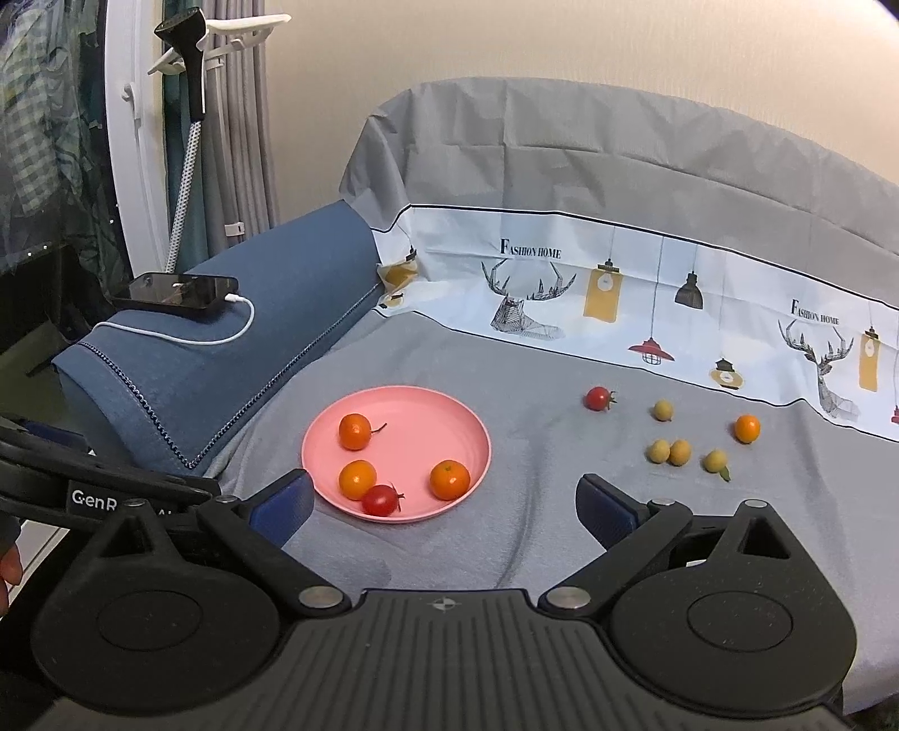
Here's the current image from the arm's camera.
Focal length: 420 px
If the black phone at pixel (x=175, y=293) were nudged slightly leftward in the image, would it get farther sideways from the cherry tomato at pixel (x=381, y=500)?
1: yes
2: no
1
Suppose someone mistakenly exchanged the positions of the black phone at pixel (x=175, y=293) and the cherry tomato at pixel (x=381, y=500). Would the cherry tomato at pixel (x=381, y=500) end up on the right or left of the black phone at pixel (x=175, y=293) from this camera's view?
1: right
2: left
2
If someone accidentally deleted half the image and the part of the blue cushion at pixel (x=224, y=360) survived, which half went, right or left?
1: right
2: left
1
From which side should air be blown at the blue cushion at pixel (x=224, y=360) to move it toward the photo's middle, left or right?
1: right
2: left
2
